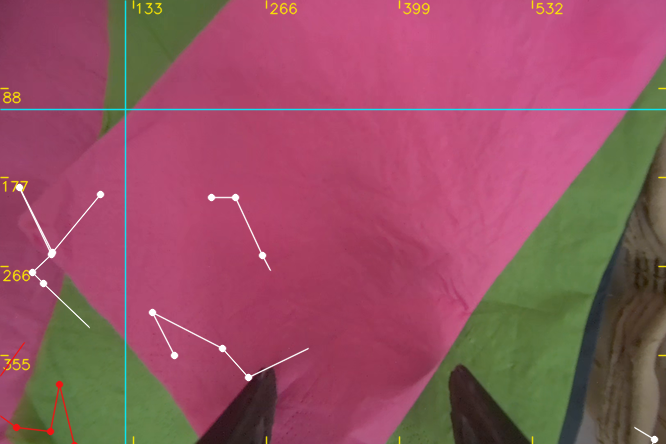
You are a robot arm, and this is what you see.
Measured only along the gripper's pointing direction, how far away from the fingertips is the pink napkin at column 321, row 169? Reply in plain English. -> Estimated 0.03 meters.
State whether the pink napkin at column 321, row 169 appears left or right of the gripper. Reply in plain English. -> Left.
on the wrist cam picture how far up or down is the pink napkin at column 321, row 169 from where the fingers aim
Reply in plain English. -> Target offset 0.06 meters up.
